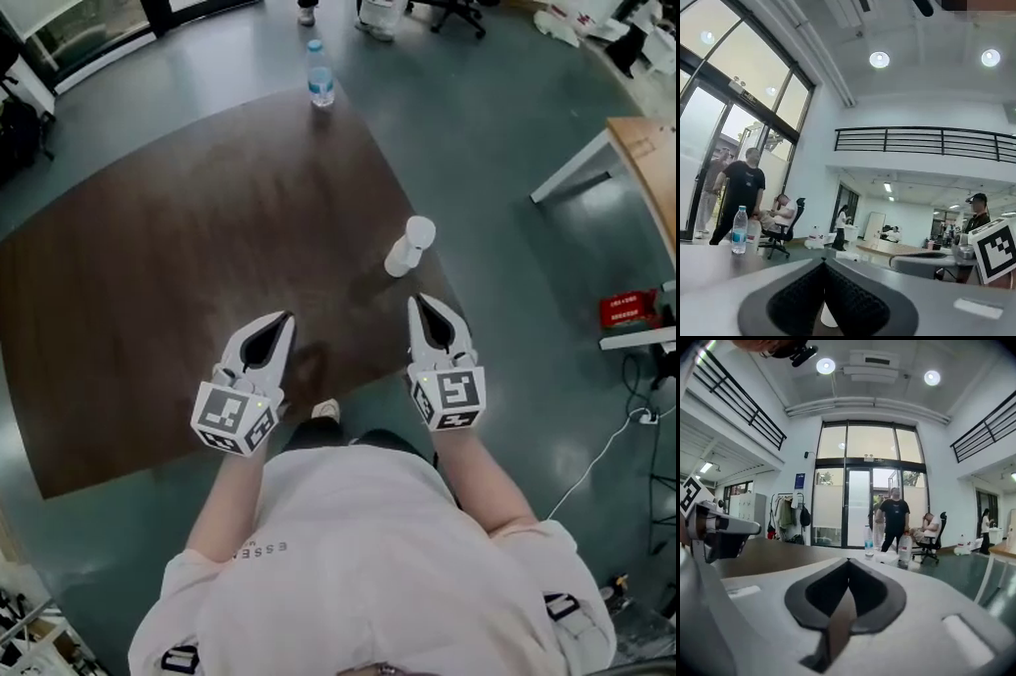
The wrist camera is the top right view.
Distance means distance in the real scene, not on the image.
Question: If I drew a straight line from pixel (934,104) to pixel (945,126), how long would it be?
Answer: 3 feet

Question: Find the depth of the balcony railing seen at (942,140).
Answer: 12 feet

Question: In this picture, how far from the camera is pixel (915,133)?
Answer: 13 feet

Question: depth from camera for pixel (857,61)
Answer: 14 feet

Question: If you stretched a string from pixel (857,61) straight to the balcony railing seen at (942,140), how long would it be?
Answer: 11 feet

